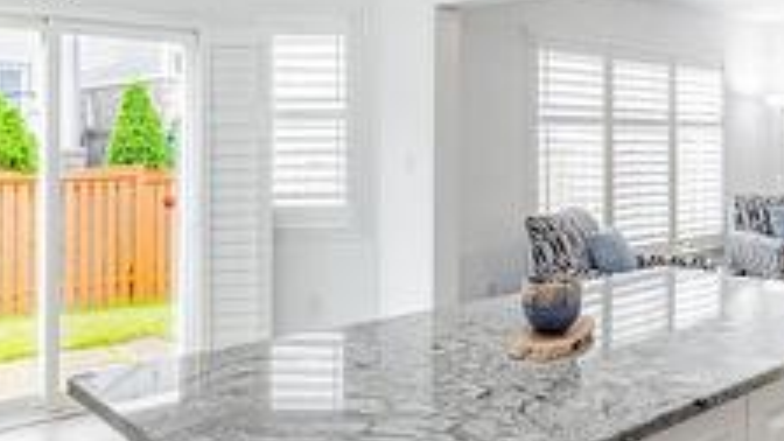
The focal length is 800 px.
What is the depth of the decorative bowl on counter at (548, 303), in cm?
201.8
